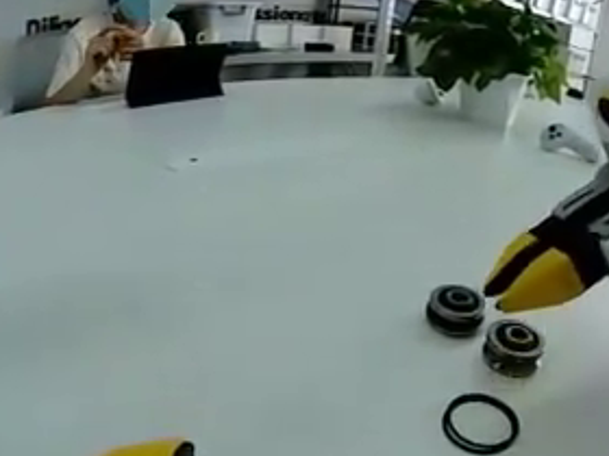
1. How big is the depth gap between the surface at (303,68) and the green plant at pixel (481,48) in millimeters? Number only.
2080
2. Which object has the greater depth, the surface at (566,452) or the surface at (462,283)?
surface at (462,283)
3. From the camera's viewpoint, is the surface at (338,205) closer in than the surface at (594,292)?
No
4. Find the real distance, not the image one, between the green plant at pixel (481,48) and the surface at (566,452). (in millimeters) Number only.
837
